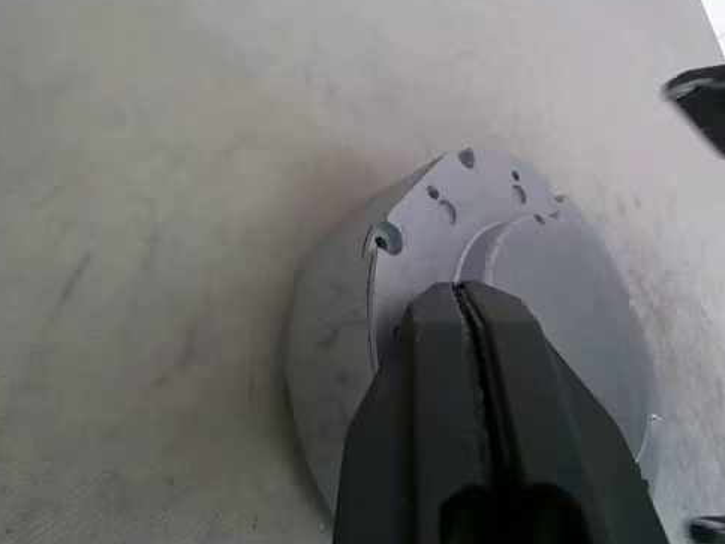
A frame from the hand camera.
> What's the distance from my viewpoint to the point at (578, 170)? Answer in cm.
It's roughly 22.9 centimetres from the lens.
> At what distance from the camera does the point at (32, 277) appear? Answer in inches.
Approximately 3.6 inches.
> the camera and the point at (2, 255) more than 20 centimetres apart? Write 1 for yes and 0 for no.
0
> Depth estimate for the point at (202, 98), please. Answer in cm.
Maybe 12.1 centimetres.
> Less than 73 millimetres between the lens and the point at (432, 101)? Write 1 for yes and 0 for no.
0
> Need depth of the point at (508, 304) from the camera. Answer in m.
0.083 metres or so.
